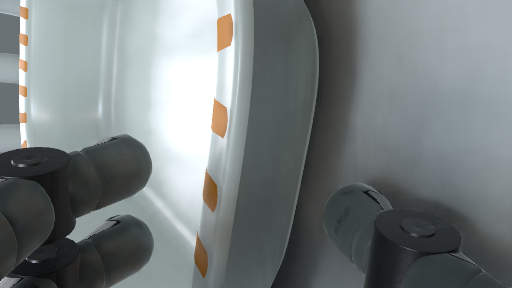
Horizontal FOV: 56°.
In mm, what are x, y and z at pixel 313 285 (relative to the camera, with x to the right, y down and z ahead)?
(20, 49, 166)

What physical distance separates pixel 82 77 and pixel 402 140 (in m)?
0.254

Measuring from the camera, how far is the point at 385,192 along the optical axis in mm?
138

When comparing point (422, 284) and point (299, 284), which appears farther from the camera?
point (299, 284)

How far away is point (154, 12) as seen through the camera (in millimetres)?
264

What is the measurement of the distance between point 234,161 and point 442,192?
0.185 feet

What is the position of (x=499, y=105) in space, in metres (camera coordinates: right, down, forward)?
(0.055, -0.009, 0.110)

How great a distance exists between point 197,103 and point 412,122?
0.119 m

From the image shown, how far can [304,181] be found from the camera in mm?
168

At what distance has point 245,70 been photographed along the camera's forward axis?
99 millimetres

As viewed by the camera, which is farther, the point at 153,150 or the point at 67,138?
the point at 67,138

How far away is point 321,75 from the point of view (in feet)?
0.520

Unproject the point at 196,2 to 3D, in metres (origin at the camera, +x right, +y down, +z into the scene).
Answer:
(-0.028, -0.066, 0.223)

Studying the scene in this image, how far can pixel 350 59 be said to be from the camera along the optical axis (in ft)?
0.484

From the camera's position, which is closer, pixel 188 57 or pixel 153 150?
pixel 188 57

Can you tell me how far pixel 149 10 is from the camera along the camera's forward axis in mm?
269

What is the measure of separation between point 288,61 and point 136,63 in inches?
6.94

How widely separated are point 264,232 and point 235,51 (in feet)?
0.225

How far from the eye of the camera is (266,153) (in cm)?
13.6

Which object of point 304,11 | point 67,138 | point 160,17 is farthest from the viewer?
point 67,138

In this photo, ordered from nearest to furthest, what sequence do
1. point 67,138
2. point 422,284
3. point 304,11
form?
point 422,284, point 304,11, point 67,138

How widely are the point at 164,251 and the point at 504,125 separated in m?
0.169

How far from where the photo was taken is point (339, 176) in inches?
6.04
